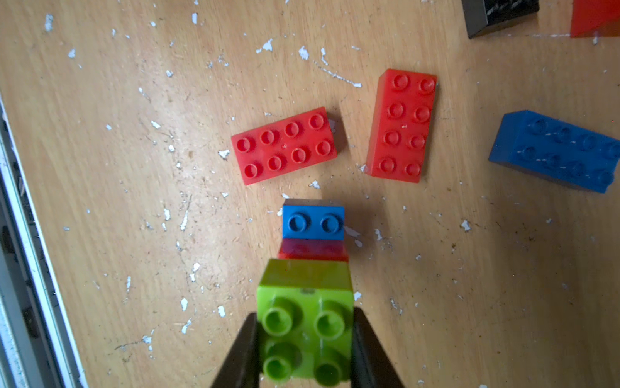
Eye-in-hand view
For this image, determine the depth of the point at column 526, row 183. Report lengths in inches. 7.4 inches
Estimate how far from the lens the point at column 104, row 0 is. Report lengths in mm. 166 millimeters
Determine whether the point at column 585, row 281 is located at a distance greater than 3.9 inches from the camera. Yes
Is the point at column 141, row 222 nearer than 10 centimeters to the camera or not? No
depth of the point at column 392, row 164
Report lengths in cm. 16.3 centimeters
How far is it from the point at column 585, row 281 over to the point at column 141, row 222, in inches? 12.8 inches
